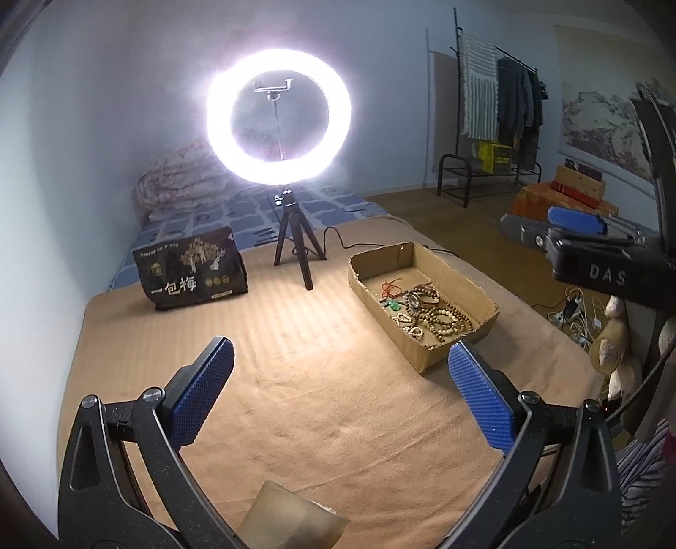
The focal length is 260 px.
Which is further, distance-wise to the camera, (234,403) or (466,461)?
(234,403)

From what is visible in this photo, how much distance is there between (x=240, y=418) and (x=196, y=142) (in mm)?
1167

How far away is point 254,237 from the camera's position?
0.782 m

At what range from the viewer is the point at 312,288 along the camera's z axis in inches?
21.21

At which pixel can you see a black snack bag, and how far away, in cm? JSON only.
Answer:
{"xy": [192, 270], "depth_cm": 47.5}

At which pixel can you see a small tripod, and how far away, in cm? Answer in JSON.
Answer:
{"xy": [301, 246], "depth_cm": 53.1}

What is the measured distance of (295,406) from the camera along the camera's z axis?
1.026 ft

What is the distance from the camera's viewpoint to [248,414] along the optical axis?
298mm

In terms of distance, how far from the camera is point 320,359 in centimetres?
38.2

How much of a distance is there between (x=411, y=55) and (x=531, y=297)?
6.493ft

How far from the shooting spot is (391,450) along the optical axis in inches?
9.97

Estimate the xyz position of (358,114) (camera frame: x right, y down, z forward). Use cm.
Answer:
(14.1, -111.4, 167.7)

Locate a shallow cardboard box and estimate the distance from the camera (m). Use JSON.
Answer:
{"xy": [447, 270], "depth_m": 0.474}

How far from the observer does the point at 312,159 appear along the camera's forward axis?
46.2 cm

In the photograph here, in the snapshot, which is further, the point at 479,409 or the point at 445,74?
the point at 445,74

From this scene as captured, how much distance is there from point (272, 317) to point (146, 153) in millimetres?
1448

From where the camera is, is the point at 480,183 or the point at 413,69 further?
the point at 480,183

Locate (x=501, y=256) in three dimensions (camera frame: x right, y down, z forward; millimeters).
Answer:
(882, -54, 1214)

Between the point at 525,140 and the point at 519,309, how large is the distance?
2332 mm

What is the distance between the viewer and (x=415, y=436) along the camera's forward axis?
26.6cm
